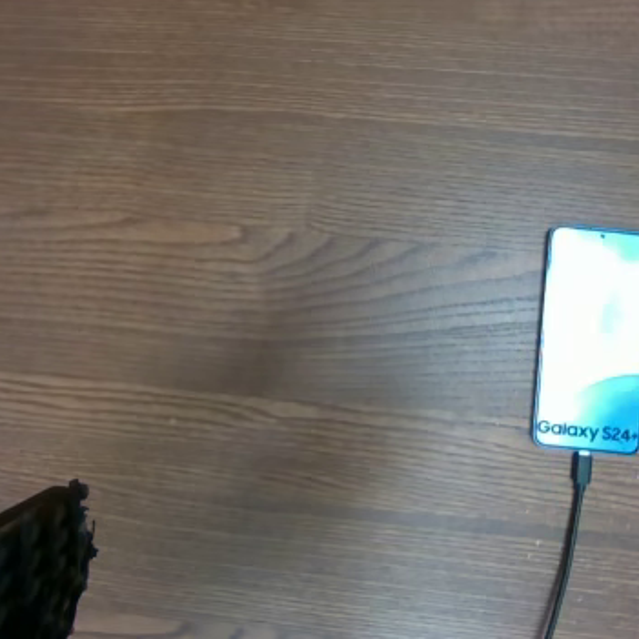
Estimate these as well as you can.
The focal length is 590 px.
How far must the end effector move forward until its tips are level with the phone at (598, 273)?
Approximately 320 millimetres.
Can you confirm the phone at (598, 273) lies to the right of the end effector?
Yes.
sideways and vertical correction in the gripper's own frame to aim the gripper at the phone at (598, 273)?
162 millimetres right and 88 millimetres down.
